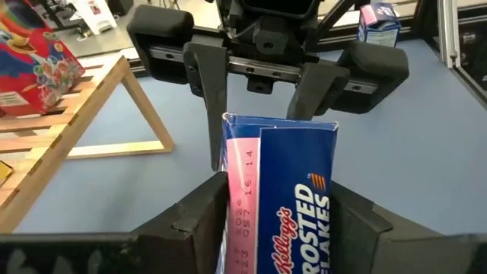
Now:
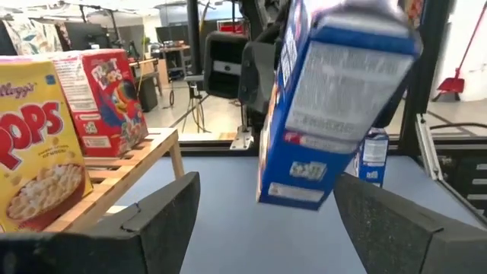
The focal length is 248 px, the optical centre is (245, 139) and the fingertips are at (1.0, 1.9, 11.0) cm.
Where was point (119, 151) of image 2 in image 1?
[45, 105]
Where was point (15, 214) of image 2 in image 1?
out of view
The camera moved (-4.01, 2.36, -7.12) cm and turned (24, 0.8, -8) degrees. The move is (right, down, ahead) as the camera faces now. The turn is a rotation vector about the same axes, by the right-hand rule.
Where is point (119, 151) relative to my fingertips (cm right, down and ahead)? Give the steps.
Match in image 1: (45, 105)
Lens distortion: small
Without the rotation = (45, 105) rotated by (-24, -0.8, 8) degrees = (37, 182)
Parallax in x = 37 - 119 = -82 px
Pixels from centre = 37 - 245 = -208 px
Depth = (focal length * move right - pixels from centre * move ahead) / parallax = (248 * (-4.01) - (-208) * (-7.12)) / (-82) = (-994.48 - 1480.96) / (-82) = -2475.44 / (-82) = 30.2 cm
Right of the camera = (x - centre x) * depth / focal length = (119 - 245) * 30.2 / 248 = -15.3 cm
Down from the camera = (y - centre y) * depth / focal length = (151 - 139) * 30.2 / 248 = 1.5 cm
Offset = (right, down, depth) - fingertips = (-15.3, 1.5, 30.2) - (1.0, 1.9, 11.0) = (-16.3, -0.4, 19.2) cm
Would the fingertips close on that exact spot? no
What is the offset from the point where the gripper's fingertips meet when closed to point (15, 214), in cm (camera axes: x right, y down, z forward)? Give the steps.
Match in image 1: out of view, so can't triangulate
Estimated depth ≈ 16.8 cm
Right of the camera ≈ -15.8 cm
Down from the camera ≈ 5.2 cm
Offset = (right, down, depth) - fingertips = (-15.8, 5.2, 16.8) - (1.0, 1.9, 11.0) = (-16.8, 3.3, 5.8) cm
Would the fingertips close on that exact spot? no
